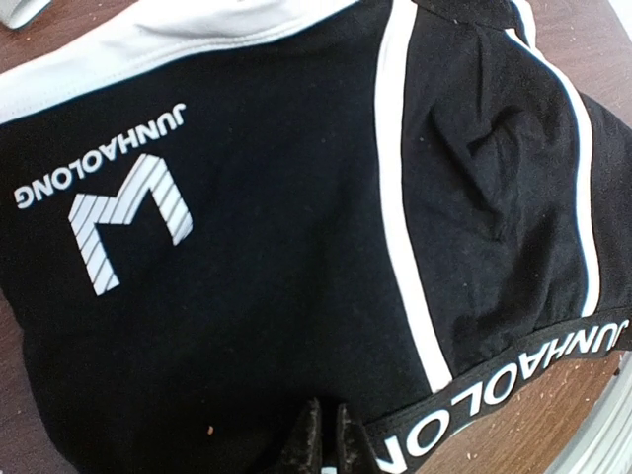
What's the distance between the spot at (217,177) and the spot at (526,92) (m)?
~0.168m
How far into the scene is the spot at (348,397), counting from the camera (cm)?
~9.3cm
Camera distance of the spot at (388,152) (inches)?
~4.4in
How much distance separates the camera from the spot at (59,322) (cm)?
~6.9cm
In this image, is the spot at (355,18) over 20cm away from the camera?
No
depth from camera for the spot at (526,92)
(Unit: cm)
~14.8cm
